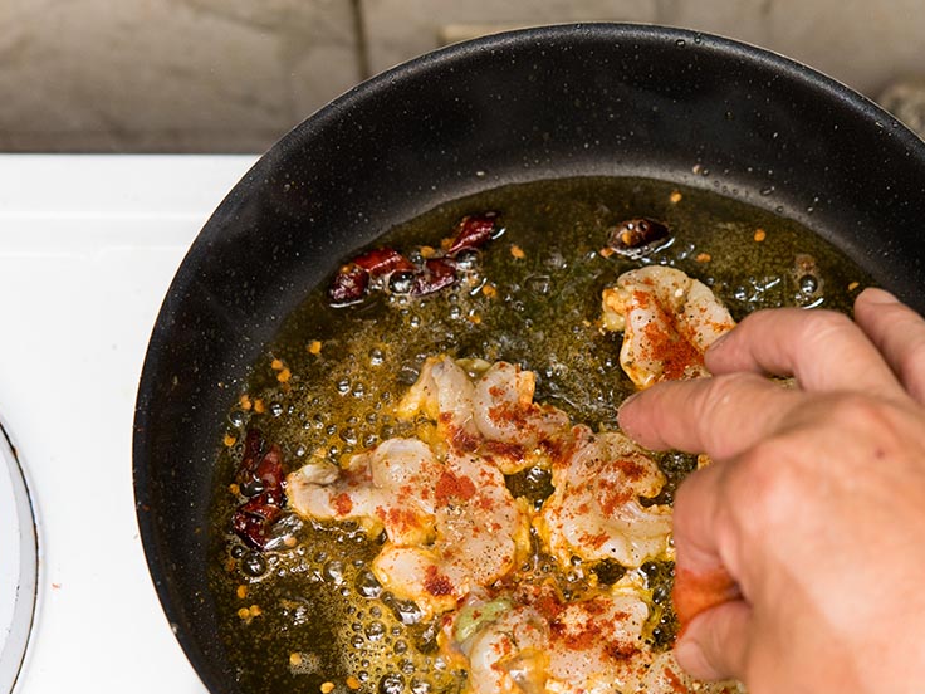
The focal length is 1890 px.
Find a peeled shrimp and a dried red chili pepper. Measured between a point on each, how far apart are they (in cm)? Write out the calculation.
Peeled shrimp: at (420, 517), depth: about 57.2 cm
Dried red chili pepper: at (265, 488), depth: about 58.2 cm
Gap in the image plane: about 5.0 cm
Depth gap = 58.2 - 57.2 = 1.0 cm
Straight-line distance = sqrt(gap in the image plane^2 + depth gap^2) = sqrt(5.0^2 + 1.0^2) = 5.1 cm
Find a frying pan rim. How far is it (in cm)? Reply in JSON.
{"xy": [458, 55], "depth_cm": 58.5}
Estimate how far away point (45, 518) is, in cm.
59.1
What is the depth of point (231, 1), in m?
0.712
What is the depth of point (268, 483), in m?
0.582
